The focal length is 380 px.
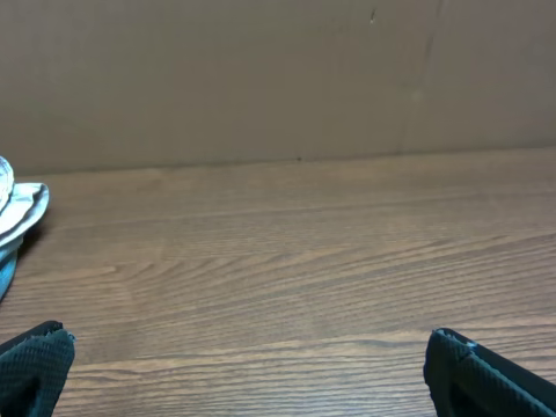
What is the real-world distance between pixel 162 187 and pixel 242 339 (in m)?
0.308

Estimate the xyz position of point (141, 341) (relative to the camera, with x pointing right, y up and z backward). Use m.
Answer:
(-0.112, -0.109, -0.301)

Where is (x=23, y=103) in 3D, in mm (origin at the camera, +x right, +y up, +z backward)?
(-362, 150, -506)

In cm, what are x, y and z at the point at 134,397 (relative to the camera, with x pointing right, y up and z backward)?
(-10.2, -13.5, -25.8)

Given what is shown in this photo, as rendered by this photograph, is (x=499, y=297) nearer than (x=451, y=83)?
Yes

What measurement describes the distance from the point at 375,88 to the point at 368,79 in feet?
0.067

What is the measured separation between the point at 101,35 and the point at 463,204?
53.3 centimetres

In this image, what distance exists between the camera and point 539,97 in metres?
0.665

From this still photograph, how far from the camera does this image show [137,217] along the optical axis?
1.539ft

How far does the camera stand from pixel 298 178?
1.898 ft

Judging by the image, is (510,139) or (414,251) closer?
(414,251)

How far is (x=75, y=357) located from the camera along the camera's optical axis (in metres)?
0.283

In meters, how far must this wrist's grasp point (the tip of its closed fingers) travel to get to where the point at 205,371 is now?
0.211

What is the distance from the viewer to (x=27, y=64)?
1.569 feet

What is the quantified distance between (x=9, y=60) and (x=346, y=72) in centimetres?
47.0

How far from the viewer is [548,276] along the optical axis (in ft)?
1.303

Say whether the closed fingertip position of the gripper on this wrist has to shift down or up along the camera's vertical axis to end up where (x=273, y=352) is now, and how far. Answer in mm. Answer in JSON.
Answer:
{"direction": "down", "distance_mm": 81}

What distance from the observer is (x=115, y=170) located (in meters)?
0.591

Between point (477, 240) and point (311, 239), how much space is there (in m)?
0.193

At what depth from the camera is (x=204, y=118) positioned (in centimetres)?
57.1

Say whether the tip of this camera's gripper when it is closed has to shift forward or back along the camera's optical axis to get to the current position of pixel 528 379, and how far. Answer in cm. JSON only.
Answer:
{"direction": "back", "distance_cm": 2.5}

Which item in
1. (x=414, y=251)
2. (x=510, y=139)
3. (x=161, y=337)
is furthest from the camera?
(x=510, y=139)

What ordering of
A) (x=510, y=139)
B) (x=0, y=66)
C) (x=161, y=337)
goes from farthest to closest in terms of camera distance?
(x=510, y=139) → (x=0, y=66) → (x=161, y=337)

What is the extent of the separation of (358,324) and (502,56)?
517 millimetres

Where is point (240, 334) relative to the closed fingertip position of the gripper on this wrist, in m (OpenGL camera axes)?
(-0.024, -0.071, -0.219)

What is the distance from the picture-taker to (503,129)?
689 mm

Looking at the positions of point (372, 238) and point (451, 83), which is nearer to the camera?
point (372, 238)
